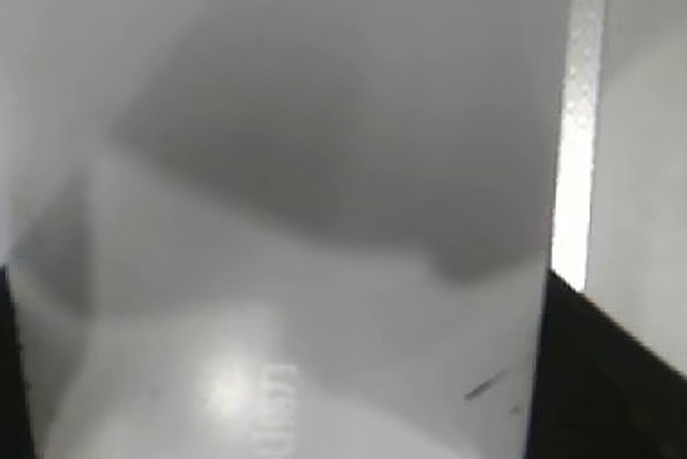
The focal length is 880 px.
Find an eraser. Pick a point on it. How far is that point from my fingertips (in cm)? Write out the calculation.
Where the fingertips would meet: pixel (274, 315), depth ≈ 12.1 cm
Eraser: pixel (279, 220), depth ≈ 9.5 cm
Ahead = object depth − fingertip depth = 9.5 − 12.1 = -2.6 cm
Right of the fingertips ≈ 0.1 cm
Down from the fingertips ≈ -1.6 cm
Distance = √(ahead² + right² + down²) = √((-2.6)² + 0.1² + (-1.6)²) = 3.1 cm
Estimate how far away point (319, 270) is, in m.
0.10
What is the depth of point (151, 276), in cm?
9.7
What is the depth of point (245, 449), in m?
0.10
